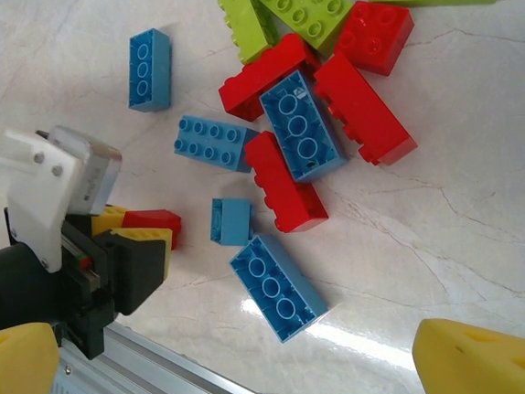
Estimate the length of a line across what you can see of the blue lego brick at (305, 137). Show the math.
True size ≈ 6.6 cm
Edge pixels: (281, 81), (322, 175)
Size in the image = √((322 - 281)² + (175 - 81)²) = 103 px
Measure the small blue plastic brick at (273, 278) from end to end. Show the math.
True size ≈ 6.4 cm
Edge pixels: (249, 242), (306, 326)
Size in the image = √((306 - 249)² + (326 - 242)²) = 102 px
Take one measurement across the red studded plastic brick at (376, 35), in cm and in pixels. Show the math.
True size ≈ 3.5 cm
Edge pixels: (346, 22), (402, 47)
Size in the image = √((402 - 346)² + (47 - 22)²) = 61 px
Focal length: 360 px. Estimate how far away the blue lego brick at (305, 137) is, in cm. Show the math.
Depth = focal length · true size / size in the image = 360 · 6.6 / 103 = 23.1 cm
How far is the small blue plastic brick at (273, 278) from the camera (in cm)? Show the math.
Depth = focal length · true size / size in the image = 360 · 6.4 / 102 = 22.6 cm
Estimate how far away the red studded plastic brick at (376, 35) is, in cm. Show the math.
Depth = focal length · true size / size in the image = 360 · 3.5 / 61 = 20.7 cm
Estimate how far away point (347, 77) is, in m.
0.20
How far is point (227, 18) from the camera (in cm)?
24.9
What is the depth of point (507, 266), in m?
0.18
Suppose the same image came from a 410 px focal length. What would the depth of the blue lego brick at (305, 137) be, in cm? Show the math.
Depth = focal length · true size / size in the image = 410 · 6.6 / 103 = 26.3 cm
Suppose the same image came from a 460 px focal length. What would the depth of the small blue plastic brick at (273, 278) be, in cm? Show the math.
Depth = focal length · true size / size in the image = 460 · 6.4 / 102 = 28.9 cm
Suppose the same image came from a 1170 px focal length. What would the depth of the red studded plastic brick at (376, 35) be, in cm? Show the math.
Depth = focal length · true size / size in the image = 1170 · 3.5 / 61 = 67.1 cm
